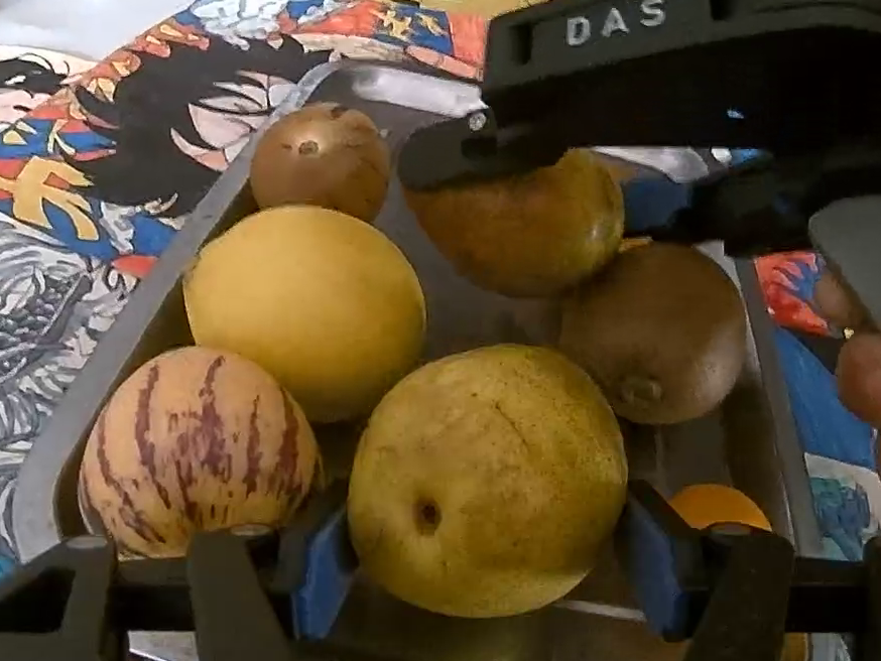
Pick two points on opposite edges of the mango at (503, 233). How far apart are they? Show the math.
True size ≈ 5.6 cm
Endpoints: (434, 245), (624, 214)
Size in the image = √((624 − 434)² + (245 − 214)²) = 193 px
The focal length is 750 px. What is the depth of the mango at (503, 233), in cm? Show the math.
Depth = focal length × true size ÷ size in the image = 750 × 5.6 ÷ 193 = 21.8 cm
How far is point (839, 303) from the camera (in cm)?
15.6
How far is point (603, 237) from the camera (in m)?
0.211
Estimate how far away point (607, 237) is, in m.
0.213
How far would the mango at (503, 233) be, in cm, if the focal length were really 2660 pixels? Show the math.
Depth = focal length × true size ÷ size in the image = 2660 × 5.6 ÷ 193 = 77.2 cm
